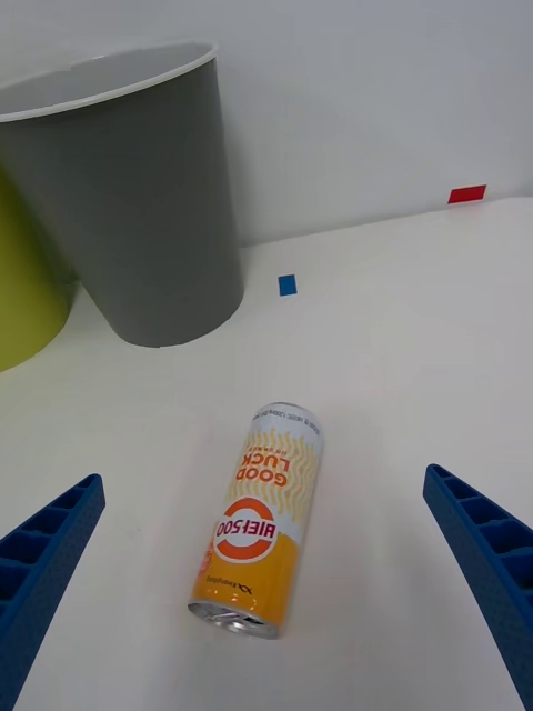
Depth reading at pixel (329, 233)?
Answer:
557mm.
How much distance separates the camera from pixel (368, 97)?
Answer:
464mm.
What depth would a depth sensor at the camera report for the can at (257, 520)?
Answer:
244mm.
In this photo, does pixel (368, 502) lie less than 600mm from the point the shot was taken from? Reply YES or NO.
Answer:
YES.
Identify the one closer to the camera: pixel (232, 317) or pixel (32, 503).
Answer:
Pixel (32, 503).
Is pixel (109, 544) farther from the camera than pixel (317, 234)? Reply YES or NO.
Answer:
NO.
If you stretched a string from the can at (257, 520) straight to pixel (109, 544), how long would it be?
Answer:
126mm.
